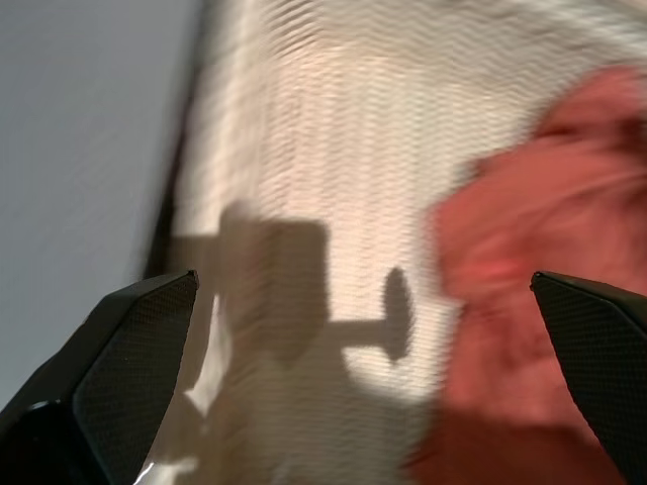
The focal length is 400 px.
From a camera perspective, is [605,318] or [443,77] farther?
[443,77]

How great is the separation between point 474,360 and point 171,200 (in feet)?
0.590

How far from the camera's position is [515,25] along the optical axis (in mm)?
191

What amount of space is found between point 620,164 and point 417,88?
0.108 metres

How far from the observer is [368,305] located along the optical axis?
205 mm

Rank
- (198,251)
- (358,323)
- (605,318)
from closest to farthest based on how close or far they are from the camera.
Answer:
(605,318)
(198,251)
(358,323)

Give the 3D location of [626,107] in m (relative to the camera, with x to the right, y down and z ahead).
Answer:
(0.159, -0.072, 0.203)

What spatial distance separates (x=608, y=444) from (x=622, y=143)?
177 millimetres

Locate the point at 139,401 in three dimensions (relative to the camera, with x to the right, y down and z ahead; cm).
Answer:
(-3.8, 3.2, 8.1)

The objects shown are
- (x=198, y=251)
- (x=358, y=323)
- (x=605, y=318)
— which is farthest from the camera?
(x=358, y=323)

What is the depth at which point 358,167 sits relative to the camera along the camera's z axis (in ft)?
0.687

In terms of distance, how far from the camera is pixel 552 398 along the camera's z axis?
0.176m

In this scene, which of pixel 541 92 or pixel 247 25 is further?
pixel 541 92

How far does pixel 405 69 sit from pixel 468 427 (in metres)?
0.189

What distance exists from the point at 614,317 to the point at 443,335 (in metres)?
0.143

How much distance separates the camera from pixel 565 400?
174mm

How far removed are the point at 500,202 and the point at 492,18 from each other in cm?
8.9

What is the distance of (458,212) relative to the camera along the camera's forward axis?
0.210 metres

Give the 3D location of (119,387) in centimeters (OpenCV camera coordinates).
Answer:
(-3.8, 2.7, 7.5)

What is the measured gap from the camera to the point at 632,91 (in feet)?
0.670

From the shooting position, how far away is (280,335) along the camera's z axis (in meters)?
0.193

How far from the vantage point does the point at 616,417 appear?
0.075 meters
